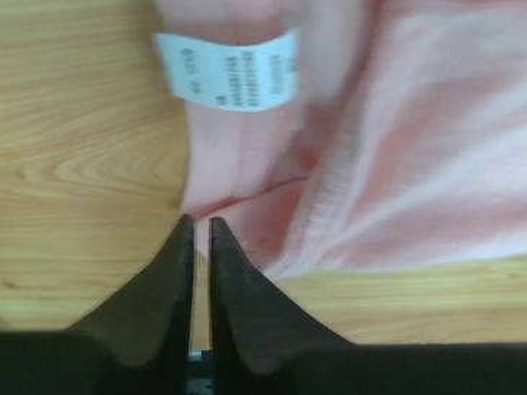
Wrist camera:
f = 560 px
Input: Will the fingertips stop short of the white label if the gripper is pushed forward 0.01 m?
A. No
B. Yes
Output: B. Yes
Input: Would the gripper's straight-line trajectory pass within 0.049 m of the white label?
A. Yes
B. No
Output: A. Yes
